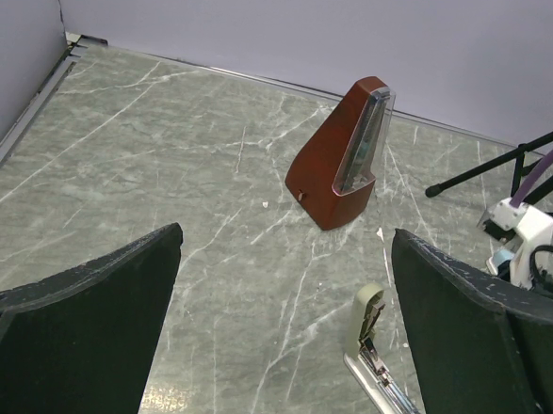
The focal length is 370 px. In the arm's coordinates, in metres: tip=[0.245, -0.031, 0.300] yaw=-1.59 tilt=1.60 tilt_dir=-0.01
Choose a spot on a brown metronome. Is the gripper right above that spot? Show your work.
Brown metronome: pixel (330, 179)
Going straight down, the gripper lands at: (203, 394)
Gap right in the image ≈ 0.109 m
Gap up in the image ≈ 0.243 m
Image right, in the arm's axes = (cos(yaw), sin(yaw)) = (cos(-1.59), sin(-1.59)) = (-0.019, -1.000)
Image up, in the arm's axes = (-sin(yaw), cos(yaw)) = (1.000, -0.019)
Move = gap right × image right + gap up × image up = 0.109 × (-0.019, -1.000) + 0.243 × (1.000, -0.019) = (0.241, -0.114) m
Target = tip + move = (0.245, -0.031) + (0.241, -0.114) = (0.486, -0.145) m
Length of the move = √(0.241² + (-0.114)²) = 0.267 m
Lined up (within 0.02 m)? 0.267 ≥ 0.02, so no
